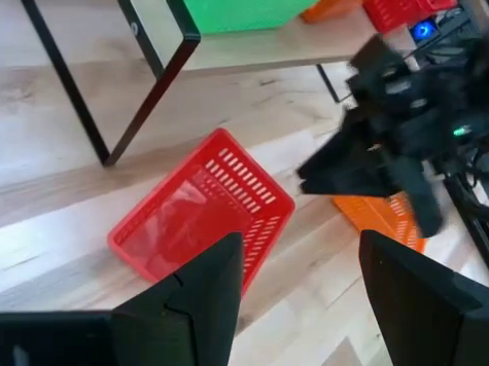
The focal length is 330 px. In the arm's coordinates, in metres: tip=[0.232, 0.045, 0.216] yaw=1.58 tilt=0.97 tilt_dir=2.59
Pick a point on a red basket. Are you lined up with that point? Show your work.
Red basket: at (200, 222)
Where the gripper would land, going straight down: (113, 301)
Gap right in the image ≈ 0.069 m
Gap up in the image ≈ 0.081 m
Image right, in the arm's axes = (cos(yaw), sin(yaw)) = (cos(1.58), sin(1.58)) = (-0.009, 1.000)
Image up, in the arm's axes = (-sin(yaw), cos(yaw)) = (-1.000, -0.009)
Move = gap right × image right + gap up × image up = 0.069 × (-0.009, 1.000) + 0.081 × (-1.000, -0.009) = (-0.082, 0.068) m
Target = tip + move = (0.232, 0.045) + (-0.082, 0.068) = (0.150, 0.113) m
Length of the move = √((-0.082)² + 0.068²) = 0.107 m
Lined up (within 0.02 m)? 0.107 ≥ 0.02, so no
